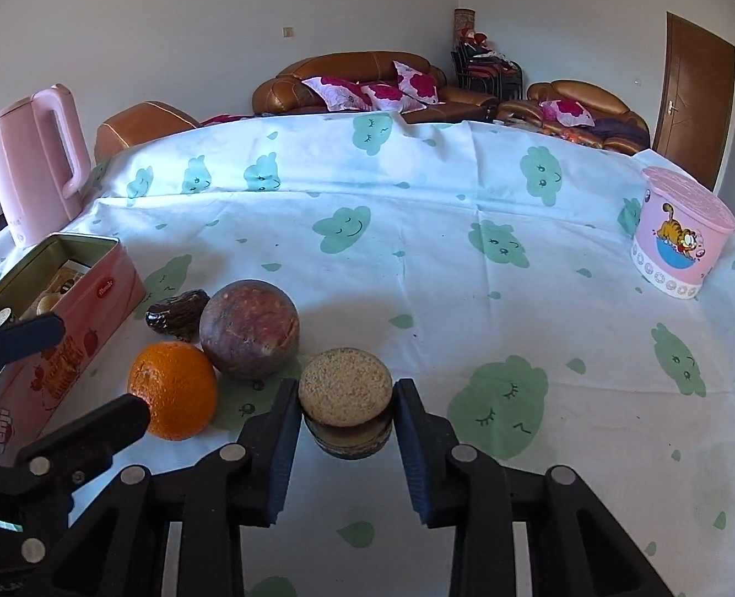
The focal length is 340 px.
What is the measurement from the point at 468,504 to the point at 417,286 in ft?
0.531

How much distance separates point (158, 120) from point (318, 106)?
130.4 centimetres

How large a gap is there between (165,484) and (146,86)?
8.023ft

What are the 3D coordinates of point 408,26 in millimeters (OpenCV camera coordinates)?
(486, -2830, 2673)

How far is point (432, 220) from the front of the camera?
0.903 ft

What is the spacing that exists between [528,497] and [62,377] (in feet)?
0.797

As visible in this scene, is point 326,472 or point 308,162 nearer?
point 326,472

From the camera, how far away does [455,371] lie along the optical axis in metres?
0.165

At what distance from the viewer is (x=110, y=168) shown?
1.195 feet

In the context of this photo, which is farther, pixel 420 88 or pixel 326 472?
pixel 420 88

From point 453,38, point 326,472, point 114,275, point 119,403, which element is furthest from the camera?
point 453,38

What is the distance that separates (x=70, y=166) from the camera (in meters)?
0.312

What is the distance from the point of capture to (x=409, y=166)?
0.995 ft

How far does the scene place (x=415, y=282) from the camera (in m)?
0.216

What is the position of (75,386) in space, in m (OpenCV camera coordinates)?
(-0.186, 0.057, 0.151)

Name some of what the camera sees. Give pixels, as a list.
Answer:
- pink cartoon cup [679, 233]
- pink kettle [38, 164]

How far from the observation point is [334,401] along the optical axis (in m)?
0.105

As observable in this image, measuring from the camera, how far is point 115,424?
0.083 m
